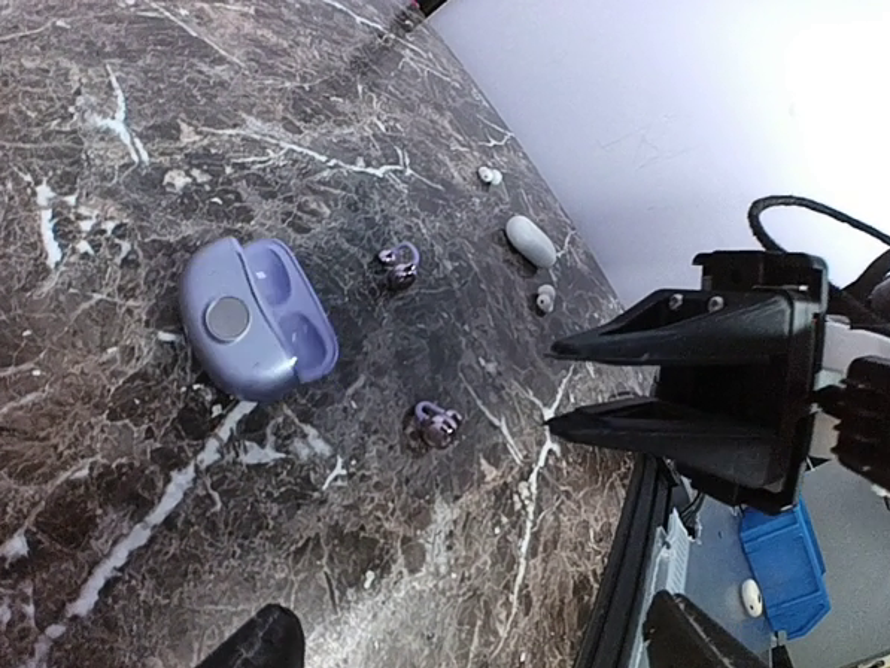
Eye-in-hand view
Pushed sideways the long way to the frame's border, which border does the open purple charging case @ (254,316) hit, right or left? right
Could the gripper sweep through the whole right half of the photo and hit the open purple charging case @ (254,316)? no
